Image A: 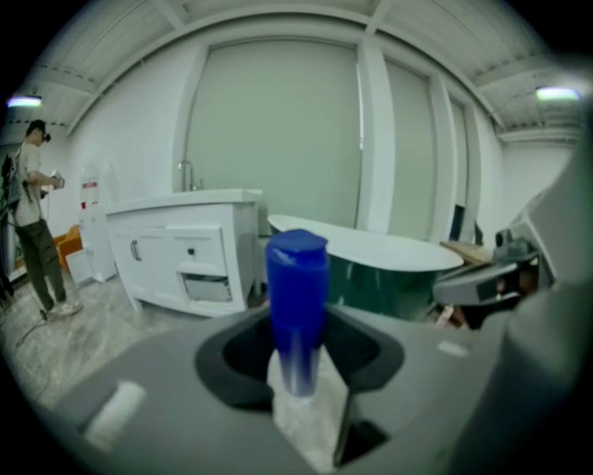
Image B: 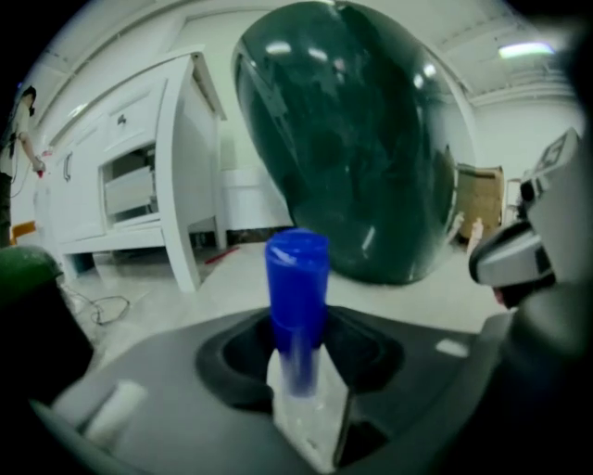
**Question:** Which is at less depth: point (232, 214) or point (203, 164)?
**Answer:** Point (203, 164) is closer to the camera.

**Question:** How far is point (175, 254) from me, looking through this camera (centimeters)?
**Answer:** Point (175, 254) sits about 30.9 cm away.

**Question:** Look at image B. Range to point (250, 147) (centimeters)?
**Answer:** I'd say 80.0 cm.

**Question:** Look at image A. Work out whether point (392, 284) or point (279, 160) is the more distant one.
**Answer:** Farther: point (279, 160)

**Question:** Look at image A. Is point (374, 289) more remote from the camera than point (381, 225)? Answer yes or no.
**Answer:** no

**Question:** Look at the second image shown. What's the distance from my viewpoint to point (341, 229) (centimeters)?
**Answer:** It's about 31.3 cm away.

